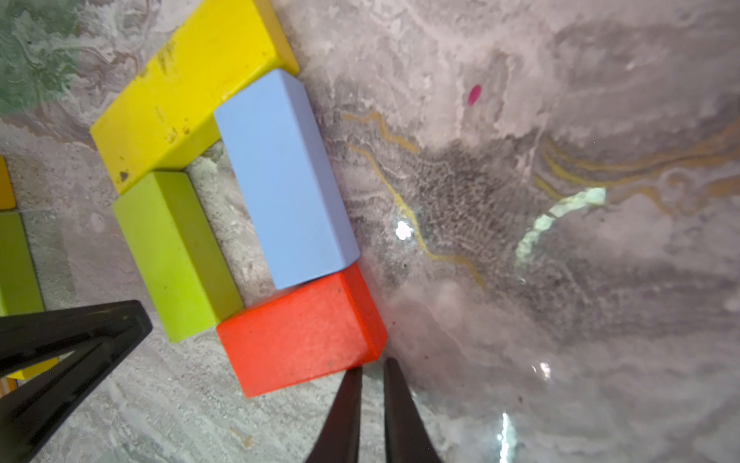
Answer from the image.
<question>The lime green block seen at (163, 222) less wide than 5 centimetres? Yes or no?</question>
<answer>Yes</answer>
<question>What distance is the lime green block seen at (163, 222) from the camera at, in cm? No need to be exact.</question>
<answer>That's 10 centimetres.</answer>
<question>How long is the lime green block seen at (163, 222) at its longest point, in cm? No need to be exact.</question>
<answer>6 centimetres end to end.</answer>
